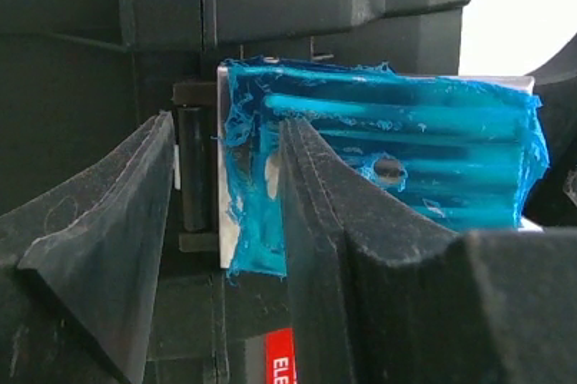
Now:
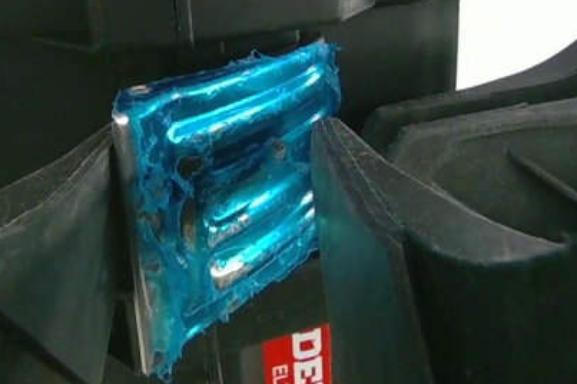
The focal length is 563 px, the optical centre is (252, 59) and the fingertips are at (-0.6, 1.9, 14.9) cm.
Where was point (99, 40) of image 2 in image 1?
[129, 39]
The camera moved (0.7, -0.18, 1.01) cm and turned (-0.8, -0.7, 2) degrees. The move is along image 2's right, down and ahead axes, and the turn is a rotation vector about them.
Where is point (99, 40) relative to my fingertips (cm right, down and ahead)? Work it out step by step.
Match in image 1: (129, 39)
Lens distortion: small
With the camera's turn undone = (129, 39) rotated by (0.8, 0.7, -2) degrees = (135, 35)
Parallax in x = 135 - 99 = 36 px
Pixels from centre = 135 - 252 = -117 px
Depth = (focal length · move right - pixels from centre · move ahead) / parallax = (563 · 0.7 - (-117) · 1.01) / 36 = (394.1 - (-118.17)) / 36 = 512.27 / 36 = 14.2 cm
Right of the camera = (x - centre x) · depth / focal length = (99 - 252) · 14.2 / 563 = -3.9 cm
Down from the camera = (y - centre y) · depth / focal length = (40 - 59) · 14.2 / 563 = -0.5 cm
Offset = (right, down, depth) - fingertips = (-3.9, -0.5, 14.2) - (-0.6, 1.9, 14.9) = (-3.3, -2.4, -0.7) cm
Would closing now pinch that exact spot? no
